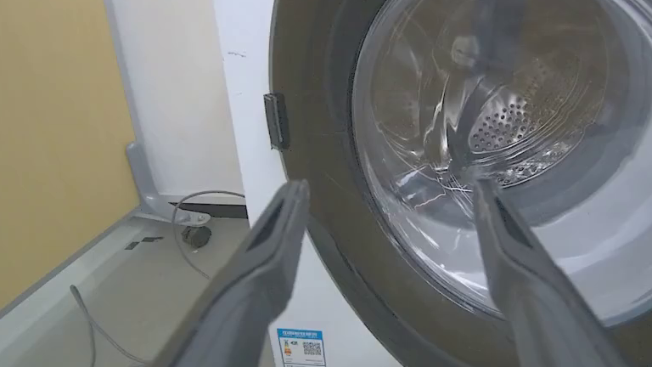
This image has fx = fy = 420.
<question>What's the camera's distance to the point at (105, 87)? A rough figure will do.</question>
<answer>approx. 1056 millimetres</answer>
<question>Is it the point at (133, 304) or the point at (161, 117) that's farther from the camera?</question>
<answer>the point at (161, 117)</answer>
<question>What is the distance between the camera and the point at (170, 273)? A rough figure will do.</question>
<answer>approx. 1057 millimetres</answer>
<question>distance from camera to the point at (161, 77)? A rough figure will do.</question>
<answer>approx. 1099 millimetres</answer>
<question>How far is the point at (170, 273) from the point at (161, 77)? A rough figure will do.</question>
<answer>approx. 480 millimetres</answer>
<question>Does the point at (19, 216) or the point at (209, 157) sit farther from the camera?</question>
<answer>the point at (209, 157)</answer>
